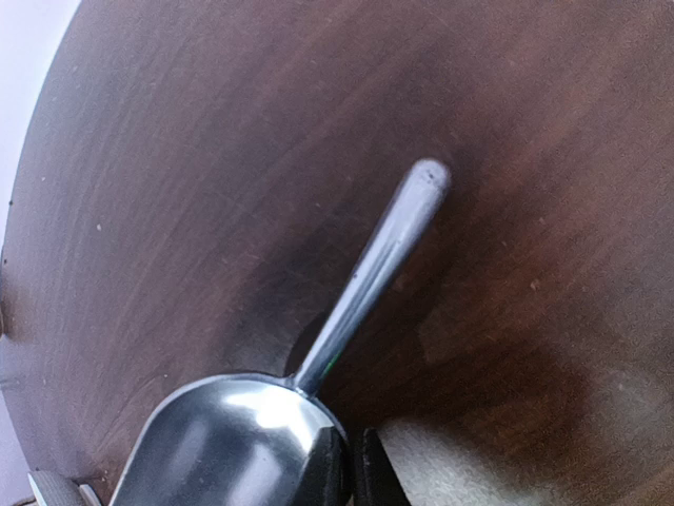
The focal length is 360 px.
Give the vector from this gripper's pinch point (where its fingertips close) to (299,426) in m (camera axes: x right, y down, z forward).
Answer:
(-0.015, 0.001, 0.011)

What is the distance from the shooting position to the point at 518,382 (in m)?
0.084

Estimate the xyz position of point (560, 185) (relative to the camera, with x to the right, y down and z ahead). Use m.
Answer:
(0.056, -0.017, 0.079)

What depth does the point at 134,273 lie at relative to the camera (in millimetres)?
166

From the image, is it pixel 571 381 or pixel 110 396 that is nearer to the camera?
pixel 571 381

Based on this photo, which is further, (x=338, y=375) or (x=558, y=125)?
(x=338, y=375)

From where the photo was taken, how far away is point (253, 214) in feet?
0.411

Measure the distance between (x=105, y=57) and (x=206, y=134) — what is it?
6.61 inches

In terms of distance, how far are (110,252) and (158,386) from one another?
84 millimetres

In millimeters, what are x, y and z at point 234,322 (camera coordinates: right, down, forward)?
(-41, 27, 131)

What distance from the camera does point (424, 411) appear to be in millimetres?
96

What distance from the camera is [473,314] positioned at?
0.090 metres

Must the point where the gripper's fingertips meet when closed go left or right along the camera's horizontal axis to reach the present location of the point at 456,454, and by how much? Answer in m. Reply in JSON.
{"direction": "right", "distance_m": 0.032}

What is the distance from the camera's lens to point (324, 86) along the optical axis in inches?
4.39

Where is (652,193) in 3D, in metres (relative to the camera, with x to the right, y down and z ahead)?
(0.080, -0.015, 0.067)

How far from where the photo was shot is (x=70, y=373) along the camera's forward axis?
0.233 m

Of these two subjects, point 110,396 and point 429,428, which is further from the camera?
point 110,396

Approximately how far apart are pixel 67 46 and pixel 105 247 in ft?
0.927

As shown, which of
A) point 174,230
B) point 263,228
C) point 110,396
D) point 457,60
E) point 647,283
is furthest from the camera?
point 110,396

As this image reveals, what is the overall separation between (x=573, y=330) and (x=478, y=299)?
0.028 m

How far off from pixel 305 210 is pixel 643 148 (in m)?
0.103

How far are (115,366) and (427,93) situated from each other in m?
0.221

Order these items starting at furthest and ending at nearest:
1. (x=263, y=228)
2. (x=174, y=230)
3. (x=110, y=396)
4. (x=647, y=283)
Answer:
(x=110, y=396), (x=174, y=230), (x=263, y=228), (x=647, y=283)

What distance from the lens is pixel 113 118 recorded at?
185mm

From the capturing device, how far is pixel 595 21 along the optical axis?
7.0 centimetres

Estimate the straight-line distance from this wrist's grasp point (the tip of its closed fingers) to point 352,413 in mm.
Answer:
15

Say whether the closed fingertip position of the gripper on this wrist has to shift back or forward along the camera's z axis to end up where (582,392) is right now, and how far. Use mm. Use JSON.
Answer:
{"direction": "back", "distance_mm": 17}
